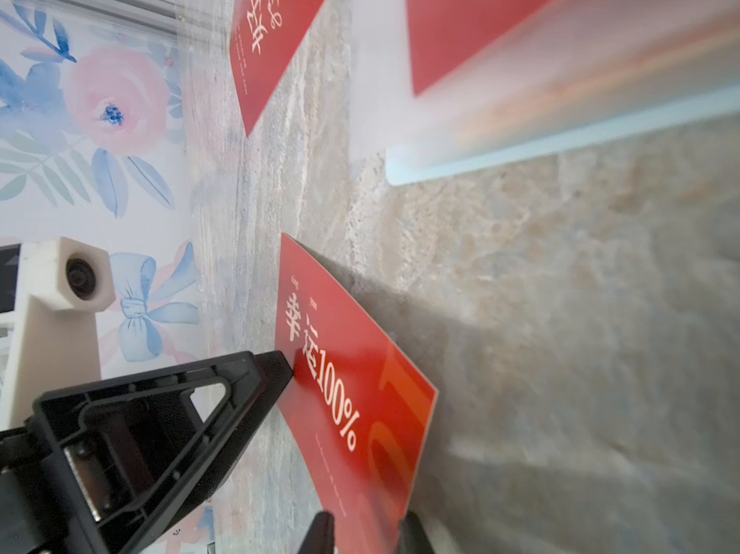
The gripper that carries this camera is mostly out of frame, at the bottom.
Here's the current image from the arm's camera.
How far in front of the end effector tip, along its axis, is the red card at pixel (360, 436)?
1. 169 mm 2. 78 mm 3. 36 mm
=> 3
